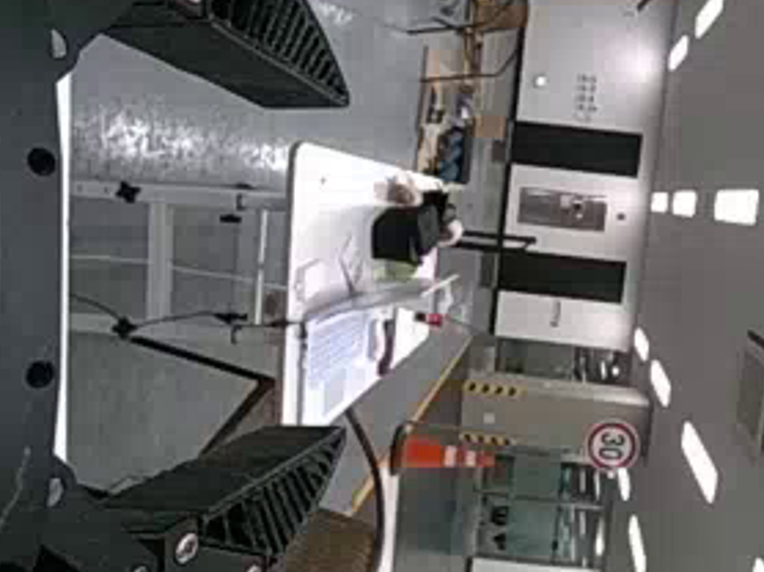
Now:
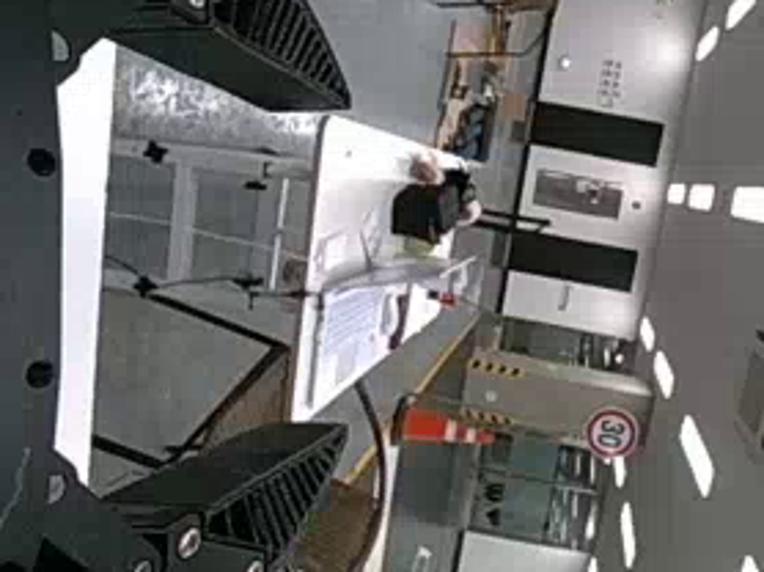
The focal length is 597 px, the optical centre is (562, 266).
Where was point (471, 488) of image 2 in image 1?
[475, 513]
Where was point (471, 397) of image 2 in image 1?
[469, 420]
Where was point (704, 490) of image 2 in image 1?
[709, 496]
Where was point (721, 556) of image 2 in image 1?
[733, 560]
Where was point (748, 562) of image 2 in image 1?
[759, 564]
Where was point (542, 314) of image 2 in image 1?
[535, 332]
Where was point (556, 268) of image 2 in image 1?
[545, 285]
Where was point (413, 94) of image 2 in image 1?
[390, 120]
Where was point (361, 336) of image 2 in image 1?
[347, 363]
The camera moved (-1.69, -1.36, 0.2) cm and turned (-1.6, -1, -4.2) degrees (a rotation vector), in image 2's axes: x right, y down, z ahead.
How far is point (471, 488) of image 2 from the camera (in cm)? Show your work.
In image 1: (475, 513)
Lens distortion: small
Corrected for the turn = (475, 513) rotated by (1.6, 1, 4.2) degrees = (470, 487)
Parallax in x = 470 - 471 = -1 px, too small to triangulate
Depth by eye: about 978.7 cm
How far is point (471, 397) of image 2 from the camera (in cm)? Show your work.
In image 1: (469, 420)
Lens distortion: small
Corrected for the turn = (469, 420) rotated by (1.6, 1, 4.2) degrees = (470, 395)
Parallax in y = 395 - 397 = -2 px, too small to triangulate
Depth by eye: about 759.8 cm
